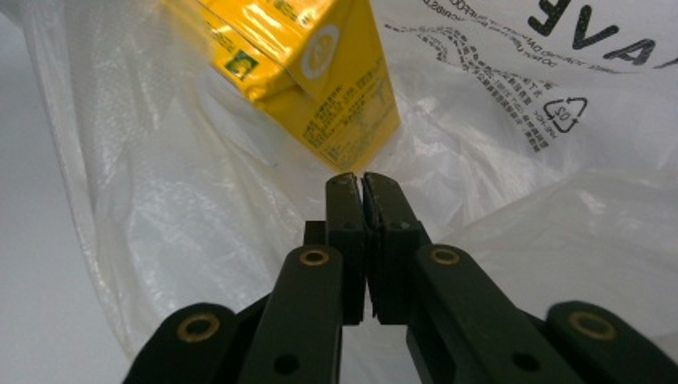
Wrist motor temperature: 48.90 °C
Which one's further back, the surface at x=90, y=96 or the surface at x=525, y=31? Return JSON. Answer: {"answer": "surface at x=90, y=96"}
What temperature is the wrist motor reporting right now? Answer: 48.90 °C
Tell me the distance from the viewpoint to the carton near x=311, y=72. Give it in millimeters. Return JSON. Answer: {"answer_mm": 90}
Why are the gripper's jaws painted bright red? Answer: The gripper's jaws aren't red; they're black.
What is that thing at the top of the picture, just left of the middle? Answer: It's a shiny yellow carton with dark printing on it.
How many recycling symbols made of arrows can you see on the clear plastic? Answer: There is one recycling symbol on the plastic.
